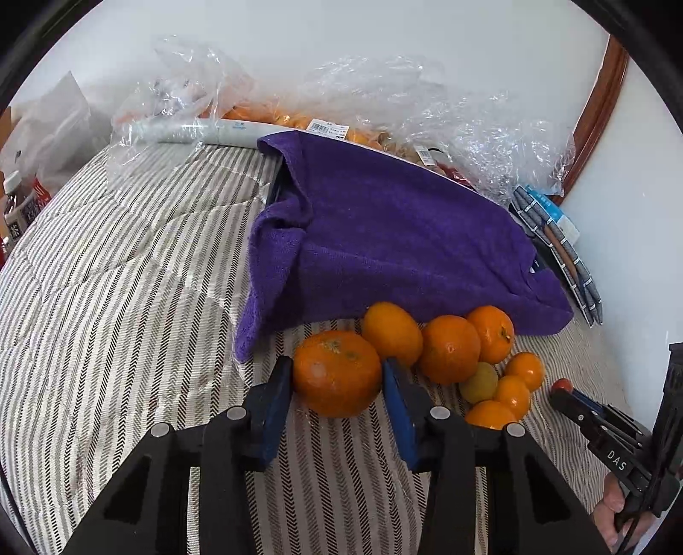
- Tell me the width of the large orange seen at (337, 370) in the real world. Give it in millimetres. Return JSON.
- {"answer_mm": 38}
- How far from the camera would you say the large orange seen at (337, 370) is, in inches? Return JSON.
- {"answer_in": 4.1}
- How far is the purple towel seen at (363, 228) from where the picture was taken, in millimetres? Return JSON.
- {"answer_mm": 218}
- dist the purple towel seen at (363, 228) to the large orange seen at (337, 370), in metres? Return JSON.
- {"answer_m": 0.147}
